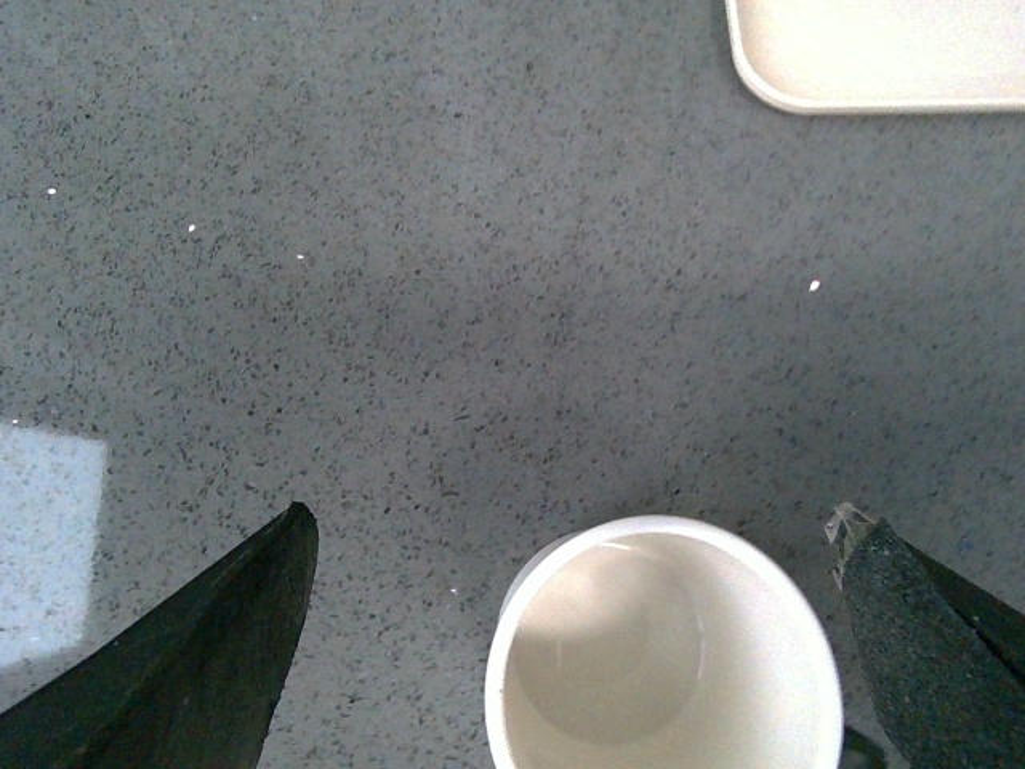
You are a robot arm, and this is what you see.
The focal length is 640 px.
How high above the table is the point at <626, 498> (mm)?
It's 0 mm up.
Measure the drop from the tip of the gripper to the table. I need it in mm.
The drop is 154 mm.
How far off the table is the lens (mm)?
The camera is at 257 mm.
